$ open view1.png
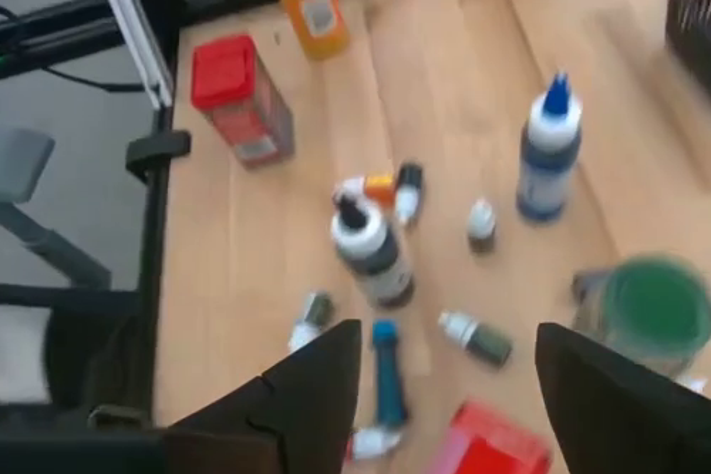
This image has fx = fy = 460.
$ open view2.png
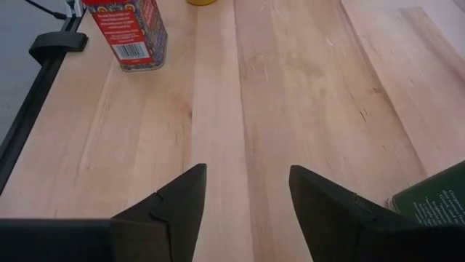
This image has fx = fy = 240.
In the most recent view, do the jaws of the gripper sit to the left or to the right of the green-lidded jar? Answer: Left.
